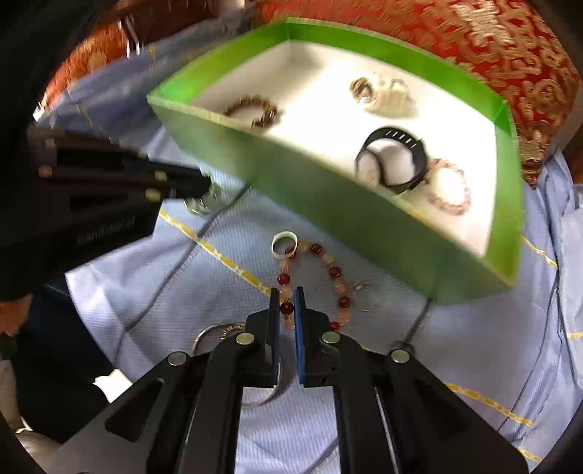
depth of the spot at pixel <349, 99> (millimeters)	202
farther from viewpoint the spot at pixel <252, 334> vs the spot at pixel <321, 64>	spot at pixel <321, 64>
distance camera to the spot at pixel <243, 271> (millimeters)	147
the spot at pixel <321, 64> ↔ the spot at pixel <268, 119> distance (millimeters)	131
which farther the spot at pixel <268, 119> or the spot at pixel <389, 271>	spot at pixel <268, 119>
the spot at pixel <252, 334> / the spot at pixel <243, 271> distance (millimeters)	72
